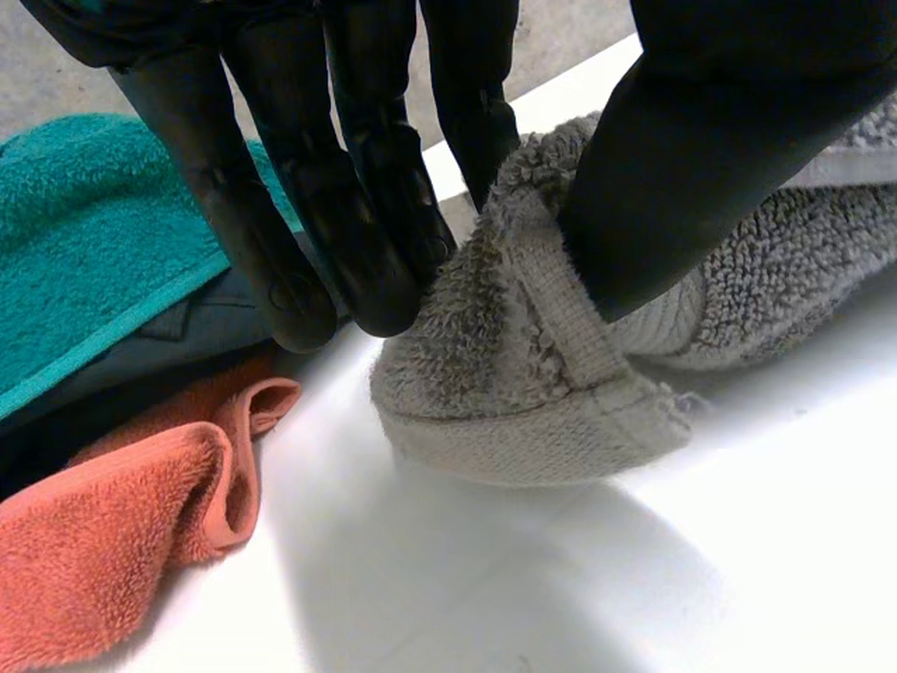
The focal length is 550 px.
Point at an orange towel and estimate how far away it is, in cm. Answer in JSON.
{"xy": [112, 533], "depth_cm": 17.1}
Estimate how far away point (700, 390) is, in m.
0.16
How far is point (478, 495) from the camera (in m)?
0.17
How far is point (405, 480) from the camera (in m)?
0.19
